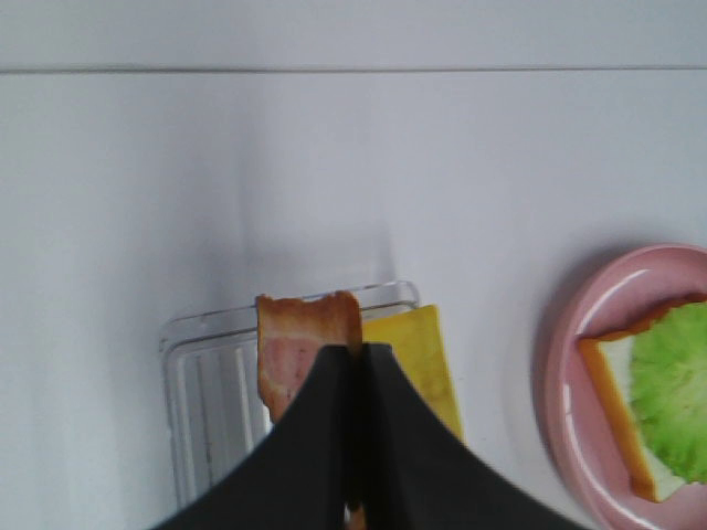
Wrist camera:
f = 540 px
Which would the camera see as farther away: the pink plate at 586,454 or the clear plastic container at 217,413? pink plate
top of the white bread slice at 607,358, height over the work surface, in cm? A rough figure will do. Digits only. 3
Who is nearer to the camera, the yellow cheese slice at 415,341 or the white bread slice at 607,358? yellow cheese slice
